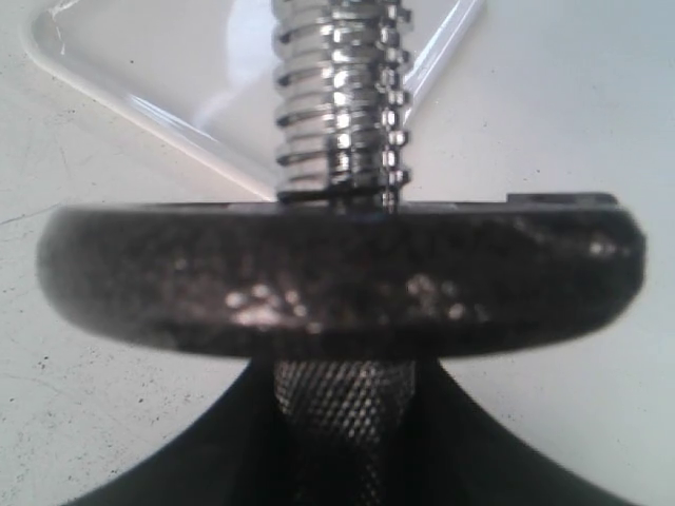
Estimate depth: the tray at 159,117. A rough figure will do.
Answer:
Roughly 26 cm
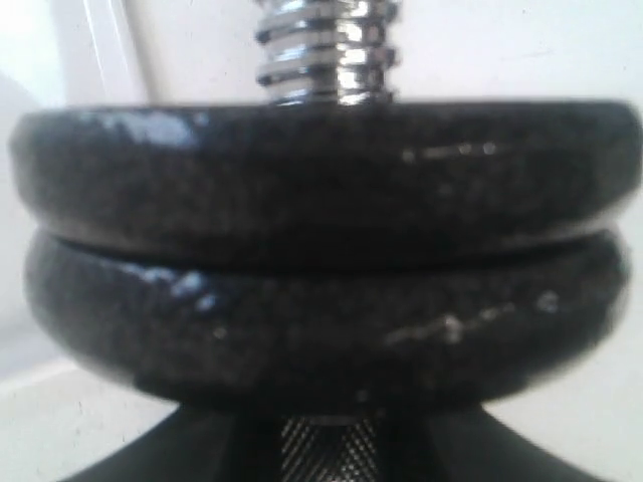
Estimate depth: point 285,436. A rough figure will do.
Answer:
Roughly 9 cm
